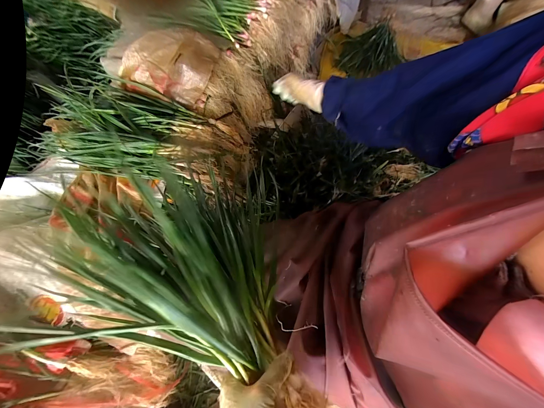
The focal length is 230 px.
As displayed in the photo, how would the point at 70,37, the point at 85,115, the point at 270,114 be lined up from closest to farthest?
1. the point at 85,115
2. the point at 270,114
3. the point at 70,37

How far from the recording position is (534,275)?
0.152 m

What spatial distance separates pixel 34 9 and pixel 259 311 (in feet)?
5.407

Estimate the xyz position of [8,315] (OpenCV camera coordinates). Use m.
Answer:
(-0.560, 0.237, 0.491)

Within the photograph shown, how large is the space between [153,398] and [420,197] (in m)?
0.736

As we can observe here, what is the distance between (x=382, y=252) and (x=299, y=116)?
30.82 inches

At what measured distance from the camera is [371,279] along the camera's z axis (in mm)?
279

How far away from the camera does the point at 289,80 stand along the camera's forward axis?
55.6 cm

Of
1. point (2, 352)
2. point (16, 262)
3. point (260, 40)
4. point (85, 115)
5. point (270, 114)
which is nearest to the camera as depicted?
point (2, 352)

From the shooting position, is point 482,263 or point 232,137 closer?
point 482,263

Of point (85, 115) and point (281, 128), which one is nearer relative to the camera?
point (85, 115)

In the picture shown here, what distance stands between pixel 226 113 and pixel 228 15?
311 mm

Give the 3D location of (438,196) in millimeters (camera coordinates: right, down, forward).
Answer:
(163, -7, 225)

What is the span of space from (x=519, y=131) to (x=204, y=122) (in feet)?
1.972

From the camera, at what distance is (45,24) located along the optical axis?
1064 mm

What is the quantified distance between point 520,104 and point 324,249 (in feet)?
1.098

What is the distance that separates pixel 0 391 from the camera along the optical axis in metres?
0.441

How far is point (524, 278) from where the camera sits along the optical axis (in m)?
0.153

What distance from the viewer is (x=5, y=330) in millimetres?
477

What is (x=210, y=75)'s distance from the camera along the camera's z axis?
2.216 feet

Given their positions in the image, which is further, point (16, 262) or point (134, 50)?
point (134, 50)

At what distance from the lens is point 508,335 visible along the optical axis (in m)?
0.130

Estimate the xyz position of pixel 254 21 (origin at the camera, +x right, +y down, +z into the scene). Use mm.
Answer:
(-55, -563, 715)
